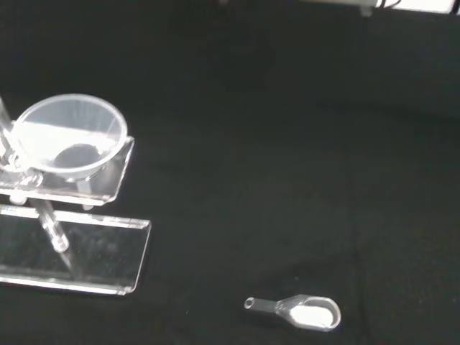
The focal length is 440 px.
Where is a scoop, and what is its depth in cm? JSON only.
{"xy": [298, 311], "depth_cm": 49.1}
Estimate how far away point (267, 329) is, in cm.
48.9
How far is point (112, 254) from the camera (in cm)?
53.3
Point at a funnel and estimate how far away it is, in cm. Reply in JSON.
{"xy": [69, 136], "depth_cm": 40.4}
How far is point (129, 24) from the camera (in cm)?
84.1
